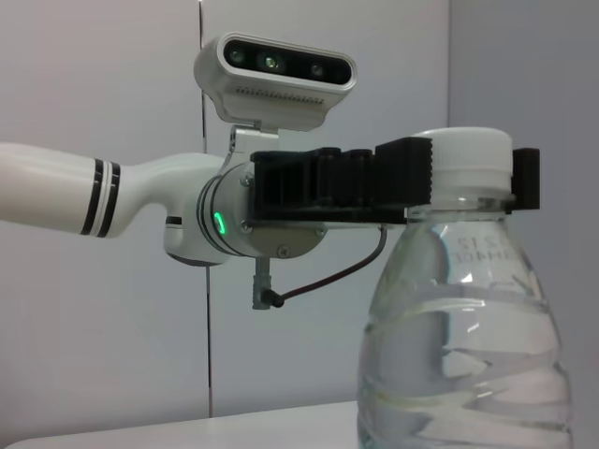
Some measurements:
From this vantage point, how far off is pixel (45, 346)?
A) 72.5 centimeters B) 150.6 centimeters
A
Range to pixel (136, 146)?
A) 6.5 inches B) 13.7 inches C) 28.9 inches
C
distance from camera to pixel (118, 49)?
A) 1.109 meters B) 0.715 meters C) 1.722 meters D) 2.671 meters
B
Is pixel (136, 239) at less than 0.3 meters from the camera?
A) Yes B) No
B
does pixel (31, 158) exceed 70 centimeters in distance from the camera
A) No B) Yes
A
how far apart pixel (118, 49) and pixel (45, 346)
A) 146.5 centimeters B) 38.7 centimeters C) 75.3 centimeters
B
